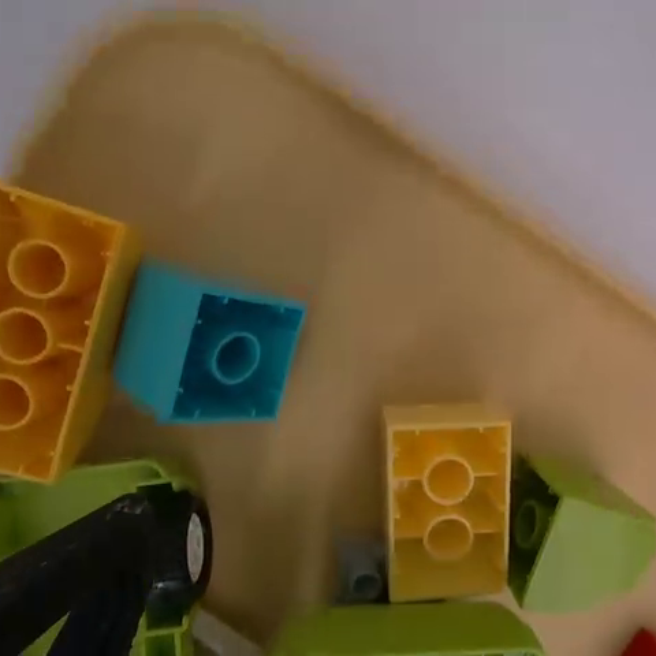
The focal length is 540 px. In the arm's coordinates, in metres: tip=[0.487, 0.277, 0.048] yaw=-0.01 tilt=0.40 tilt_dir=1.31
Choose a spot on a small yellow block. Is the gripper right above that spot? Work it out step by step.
Small yellow block: pixel (450, 458)
Going straight down, the gripper lands at: (391, 454)
Gap right in the picture ~ 0.015 m
Gap up in the picture ~ -0.002 m
Picture right, in the arm's axes = (cos(yaw), sin(yaw)) = (cos(-0.01), sin(-0.01)) = (1.000, -0.010)
Picture up, in the arm's axes = (-sin(yaw), cos(yaw)) = (0.010, 1.000)
Move = gap right * picture right + gap up * picture up = 0.015 * (1.000, -0.010) + (-0.002) * (0.010, 1.000) = (0.015, -0.002) m
New position = tip + move = (0.487, 0.277) + (0.015, -0.002) = (0.502, 0.275) m
Length of the move = sqrt(0.015**2 + (-0.002)**2) = 0.015 m
Lined up (within 0.02 m)? 0.015 < 0.02, so yes
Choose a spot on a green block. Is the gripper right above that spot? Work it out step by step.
Green block: pixel (595, 545)
Going straight down, the gripper lands at: (391, 454)
Gap right in the picture ~ 0.051 m
Gap up in the picture ~ -0.024 m
Picture right, in the arm's axes = (cos(yaw), sin(yaw)) = (cos(-0.01), sin(-0.01)) = (1.000, -0.010)
Picture up, in the arm's axes = (-sin(yaw), cos(yaw)) = (0.010, 1.000)
Move = gap right * picture right + gap up * picture up = 0.051 * (1.000, -0.010) + (-0.024) * (0.010, 1.000) = (0.051, -0.025) m
New position = tip + move = (0.487, 0.277) + (0.051, -0.025) = (0.538, 0.252) m
Length of the move = sqrt(0.051**2 + (-0.025)**2) = 0.057 m
Lined up (within 0.02 m)? 0.057 >= 0.02, so no
